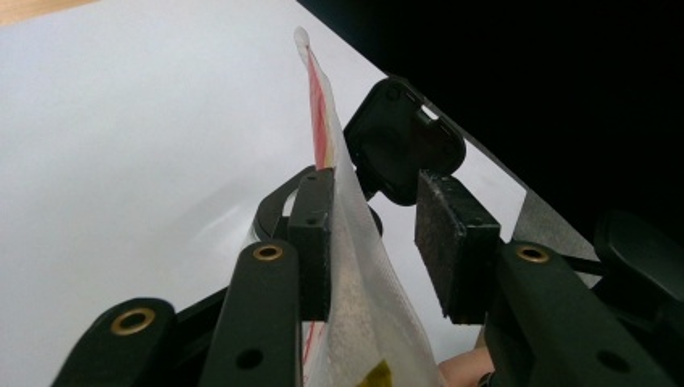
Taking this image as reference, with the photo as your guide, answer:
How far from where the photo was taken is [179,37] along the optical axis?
0.37 m

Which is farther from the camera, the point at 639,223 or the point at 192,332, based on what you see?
the point at 639,223

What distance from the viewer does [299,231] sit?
0.08m

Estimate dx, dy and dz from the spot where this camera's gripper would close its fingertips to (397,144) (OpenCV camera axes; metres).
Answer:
(0.026, -0.034, 0.117)

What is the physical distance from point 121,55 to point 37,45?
0.06 metres

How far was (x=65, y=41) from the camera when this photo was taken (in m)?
0.32

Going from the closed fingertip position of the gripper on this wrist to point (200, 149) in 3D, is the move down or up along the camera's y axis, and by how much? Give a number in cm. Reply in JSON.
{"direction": "up", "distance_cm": 4.2}

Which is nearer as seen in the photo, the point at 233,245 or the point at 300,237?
the point at 300,237

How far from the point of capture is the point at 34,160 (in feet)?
0.84

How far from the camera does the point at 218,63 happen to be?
0.37m

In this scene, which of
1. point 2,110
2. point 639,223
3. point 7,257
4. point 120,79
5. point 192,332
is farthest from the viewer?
point 639,223

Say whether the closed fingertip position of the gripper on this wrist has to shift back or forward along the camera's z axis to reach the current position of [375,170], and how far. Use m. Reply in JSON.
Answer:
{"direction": "forward", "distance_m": 0.137}

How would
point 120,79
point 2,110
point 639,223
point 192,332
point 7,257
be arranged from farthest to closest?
point 639,223 → point 120,79 → point 2,110 → point 7,257 → point 192,332

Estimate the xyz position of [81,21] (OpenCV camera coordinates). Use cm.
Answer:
(-24.9, -16.4, 33.1)

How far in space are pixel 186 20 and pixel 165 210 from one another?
234mm

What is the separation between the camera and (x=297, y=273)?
2.78 inches

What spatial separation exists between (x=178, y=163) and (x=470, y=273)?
283mm

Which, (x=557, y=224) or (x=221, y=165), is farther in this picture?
(x=557, y=224)

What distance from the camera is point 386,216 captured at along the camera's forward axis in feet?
1.19

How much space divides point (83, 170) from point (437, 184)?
11.14 inches

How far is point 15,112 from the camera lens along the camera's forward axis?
0.882ft

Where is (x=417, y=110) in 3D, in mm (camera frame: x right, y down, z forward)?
(46, -51, 213)

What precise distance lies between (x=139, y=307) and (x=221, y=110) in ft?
1.02

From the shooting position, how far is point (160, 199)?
0.28 m

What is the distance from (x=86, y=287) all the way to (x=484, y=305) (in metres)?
0.26

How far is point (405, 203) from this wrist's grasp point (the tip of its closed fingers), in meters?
0.14

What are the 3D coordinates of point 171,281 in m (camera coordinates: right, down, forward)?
(-0.125, 0.064, 0.255)
